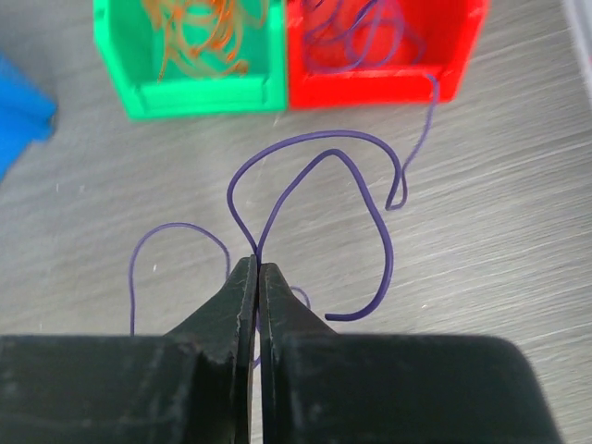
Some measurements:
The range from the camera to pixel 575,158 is 332 mm.
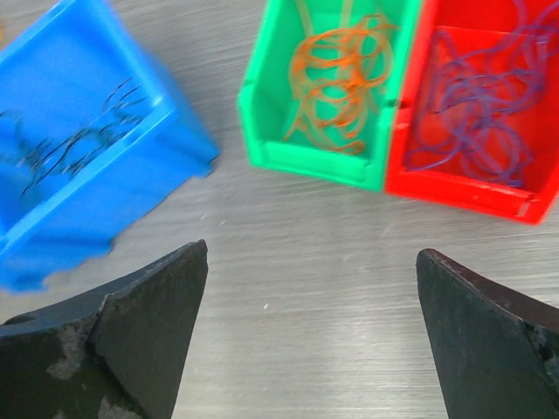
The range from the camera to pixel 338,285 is 333 mm.
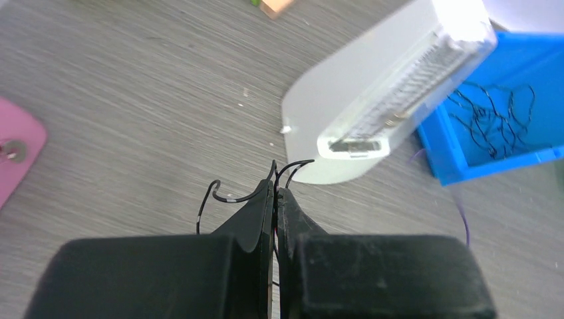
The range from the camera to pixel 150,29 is 313 mm.
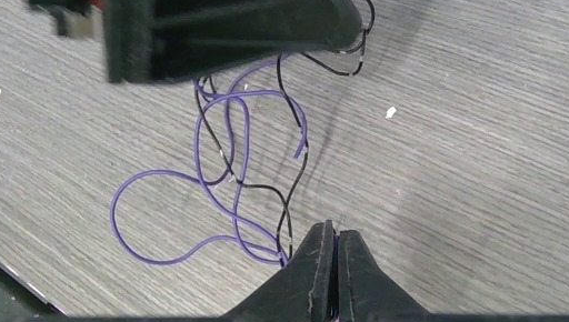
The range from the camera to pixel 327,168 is 234 mm.
